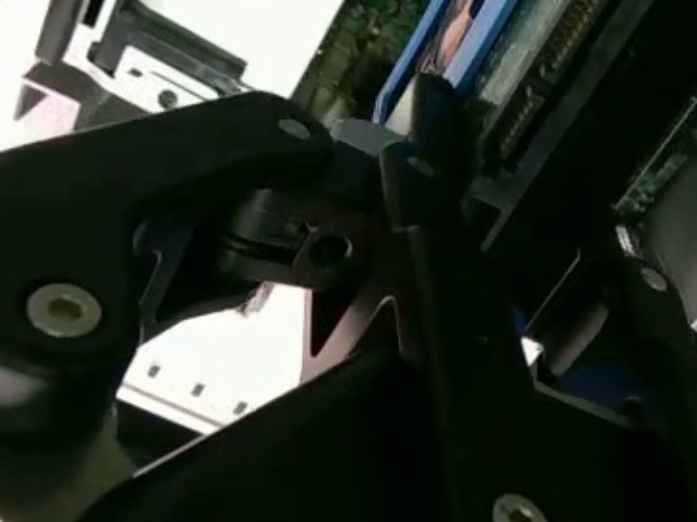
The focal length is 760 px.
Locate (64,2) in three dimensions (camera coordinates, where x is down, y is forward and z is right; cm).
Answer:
(-10.4, 31.4, -11.3)

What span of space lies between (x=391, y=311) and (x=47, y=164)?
0.042m

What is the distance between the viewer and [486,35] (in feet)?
0.486

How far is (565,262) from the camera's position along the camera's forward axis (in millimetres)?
128

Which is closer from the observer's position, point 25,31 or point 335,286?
point 335,286

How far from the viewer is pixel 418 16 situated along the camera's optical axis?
451 mm

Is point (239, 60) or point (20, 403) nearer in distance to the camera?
point (20, 403)

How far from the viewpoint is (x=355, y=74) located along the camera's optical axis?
18.25 inches

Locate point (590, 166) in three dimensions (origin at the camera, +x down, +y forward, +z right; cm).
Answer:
(-1.5, 11.9, 3.9)

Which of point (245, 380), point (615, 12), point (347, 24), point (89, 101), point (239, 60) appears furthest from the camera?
point (245, 380)

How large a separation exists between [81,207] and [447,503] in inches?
1.90

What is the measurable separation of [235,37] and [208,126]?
0.781 feet

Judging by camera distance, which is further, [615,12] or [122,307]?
[615,12]

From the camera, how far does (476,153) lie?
5.05 inches

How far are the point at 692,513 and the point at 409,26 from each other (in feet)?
1.360

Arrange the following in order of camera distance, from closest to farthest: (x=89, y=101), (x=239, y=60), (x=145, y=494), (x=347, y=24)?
1. (x=145, y=494)
2. (x=239, y=60)
3. (x=347, y=24)
4. (x=89, y=101)

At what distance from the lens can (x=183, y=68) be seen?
325mm

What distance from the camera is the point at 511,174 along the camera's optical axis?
12.3 centimetres

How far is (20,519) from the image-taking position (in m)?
0.068

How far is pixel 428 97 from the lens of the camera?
0.481 ft

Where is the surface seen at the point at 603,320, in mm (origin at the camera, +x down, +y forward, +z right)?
(9, 116, 40)

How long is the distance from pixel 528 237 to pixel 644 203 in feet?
1.372

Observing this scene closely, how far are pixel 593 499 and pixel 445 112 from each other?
8.3cm
